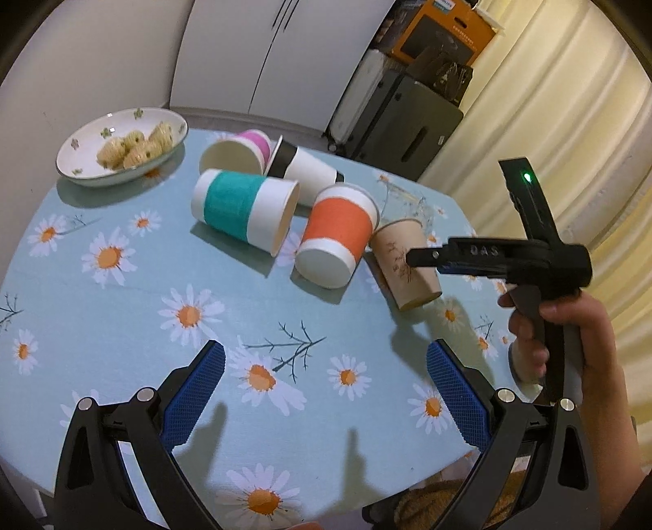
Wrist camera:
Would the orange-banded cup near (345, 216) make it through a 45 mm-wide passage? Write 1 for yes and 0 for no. 0
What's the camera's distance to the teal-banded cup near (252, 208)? Around 198 mm
